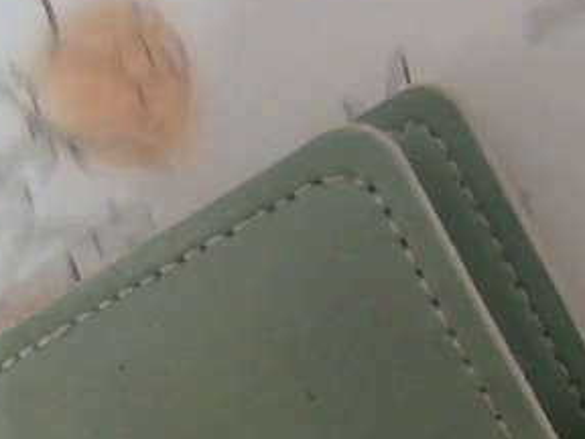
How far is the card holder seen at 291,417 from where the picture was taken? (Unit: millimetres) 75mm
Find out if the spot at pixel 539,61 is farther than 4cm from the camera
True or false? true
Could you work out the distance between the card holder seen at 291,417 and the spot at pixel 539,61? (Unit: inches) 1.8in
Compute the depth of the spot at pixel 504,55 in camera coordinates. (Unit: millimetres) 87mm
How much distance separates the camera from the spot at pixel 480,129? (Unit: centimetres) 8.9cm
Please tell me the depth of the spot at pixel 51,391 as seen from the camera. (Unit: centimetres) 8.5cm
